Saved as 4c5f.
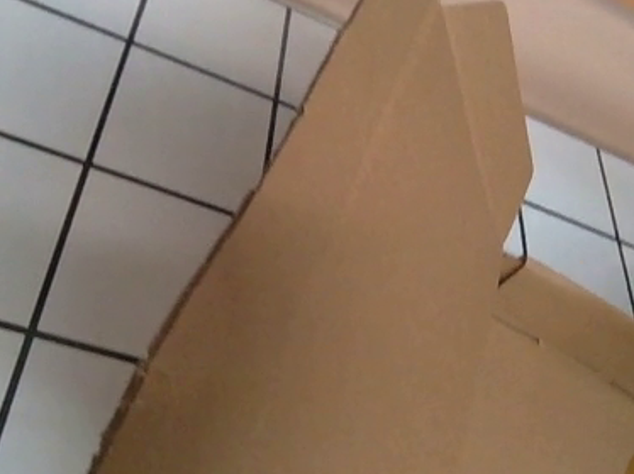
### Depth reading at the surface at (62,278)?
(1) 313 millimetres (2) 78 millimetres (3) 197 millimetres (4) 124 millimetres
(1)

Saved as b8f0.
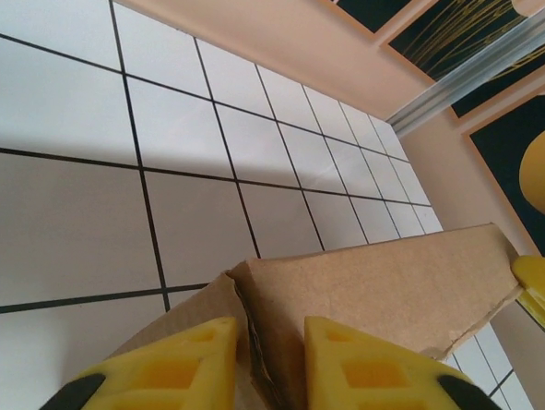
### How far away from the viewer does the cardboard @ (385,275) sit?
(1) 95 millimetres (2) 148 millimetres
(2)

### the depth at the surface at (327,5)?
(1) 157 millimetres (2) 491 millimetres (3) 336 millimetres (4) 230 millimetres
(2)

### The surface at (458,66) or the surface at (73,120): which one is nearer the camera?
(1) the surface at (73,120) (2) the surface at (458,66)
(1)

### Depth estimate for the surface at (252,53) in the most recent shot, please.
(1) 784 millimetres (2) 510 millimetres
(2)

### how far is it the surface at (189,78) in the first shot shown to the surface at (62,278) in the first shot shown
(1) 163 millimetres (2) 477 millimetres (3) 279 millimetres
(1)

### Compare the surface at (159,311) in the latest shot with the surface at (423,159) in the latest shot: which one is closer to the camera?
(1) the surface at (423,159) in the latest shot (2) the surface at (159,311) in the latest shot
(2)

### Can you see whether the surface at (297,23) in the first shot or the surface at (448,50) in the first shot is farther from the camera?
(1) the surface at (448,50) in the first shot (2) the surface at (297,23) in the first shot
(2)

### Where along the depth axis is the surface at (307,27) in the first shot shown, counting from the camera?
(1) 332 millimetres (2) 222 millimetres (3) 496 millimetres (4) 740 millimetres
(3)

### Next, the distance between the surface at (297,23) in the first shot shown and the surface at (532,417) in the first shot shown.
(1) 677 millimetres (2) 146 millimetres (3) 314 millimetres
(3)

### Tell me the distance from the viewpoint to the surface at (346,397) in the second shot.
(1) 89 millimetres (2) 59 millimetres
(2)

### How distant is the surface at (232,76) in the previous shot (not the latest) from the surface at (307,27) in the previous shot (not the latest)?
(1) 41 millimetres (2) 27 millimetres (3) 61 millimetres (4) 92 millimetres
(4)

